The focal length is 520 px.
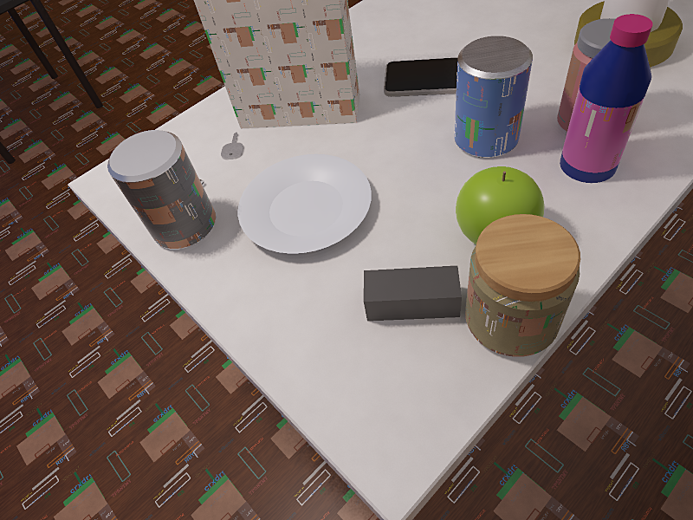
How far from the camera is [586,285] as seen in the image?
474 millimetres

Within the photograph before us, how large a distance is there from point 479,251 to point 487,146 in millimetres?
226

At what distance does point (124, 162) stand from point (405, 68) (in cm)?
39.7

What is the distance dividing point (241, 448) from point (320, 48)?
0.878 m

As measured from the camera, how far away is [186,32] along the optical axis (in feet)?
7.541

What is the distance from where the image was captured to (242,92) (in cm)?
63.6

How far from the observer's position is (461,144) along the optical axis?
1.943ft

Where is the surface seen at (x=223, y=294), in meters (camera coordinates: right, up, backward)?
(-0.124, -0.035, -0.522)

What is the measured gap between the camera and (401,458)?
40.3cm

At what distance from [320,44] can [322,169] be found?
13.7 cm

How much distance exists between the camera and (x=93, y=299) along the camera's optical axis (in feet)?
4.732

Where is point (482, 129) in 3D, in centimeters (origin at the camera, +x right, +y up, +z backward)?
(14.6, 14.1, -55.6)

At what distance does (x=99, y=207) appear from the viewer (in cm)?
62.6

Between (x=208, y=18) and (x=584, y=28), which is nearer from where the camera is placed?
(x=584, y=28)

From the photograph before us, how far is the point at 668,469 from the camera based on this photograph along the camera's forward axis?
99.9cm

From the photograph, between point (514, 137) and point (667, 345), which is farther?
point (667, 345)

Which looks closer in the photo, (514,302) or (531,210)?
(514,302)
